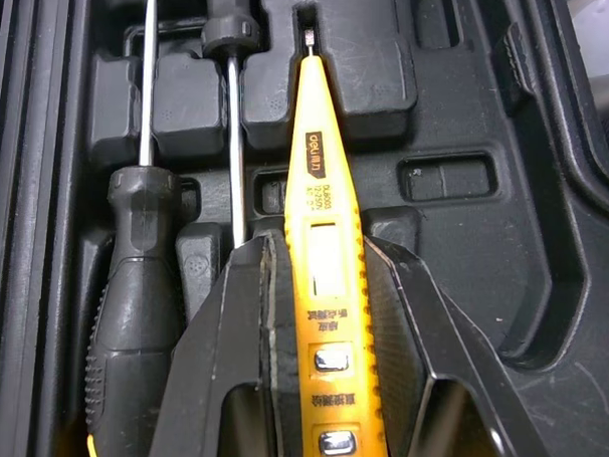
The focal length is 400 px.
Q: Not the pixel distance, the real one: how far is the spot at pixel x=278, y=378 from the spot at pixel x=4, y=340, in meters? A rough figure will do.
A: Roughly 0.07 m.
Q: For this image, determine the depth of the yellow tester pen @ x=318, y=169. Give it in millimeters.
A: The camera is 97 mm from the yellow tester pen @ x=318, y=169.
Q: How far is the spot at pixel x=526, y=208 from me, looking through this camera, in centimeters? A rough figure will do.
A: I'd say 11 cm.
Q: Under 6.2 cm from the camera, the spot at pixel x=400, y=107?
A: No
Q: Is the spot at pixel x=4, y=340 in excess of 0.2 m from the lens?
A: No
